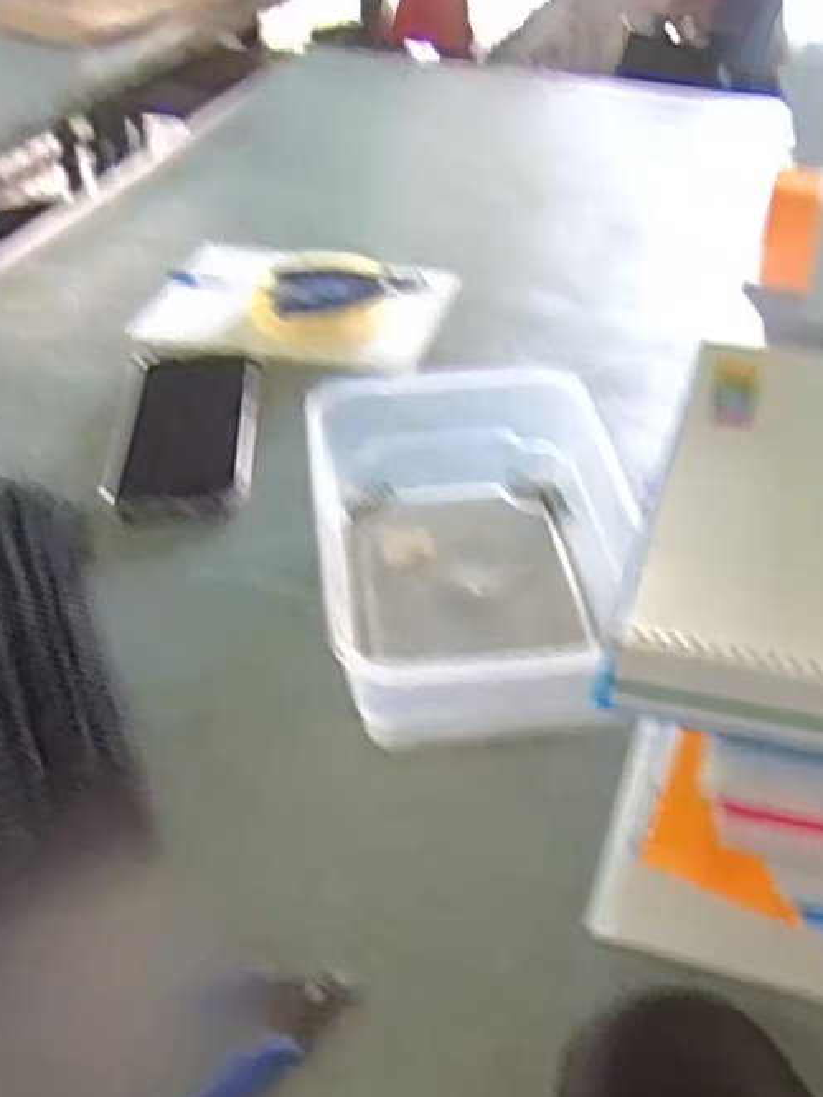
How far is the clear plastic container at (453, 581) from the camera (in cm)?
57.5
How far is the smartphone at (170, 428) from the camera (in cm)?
69.1
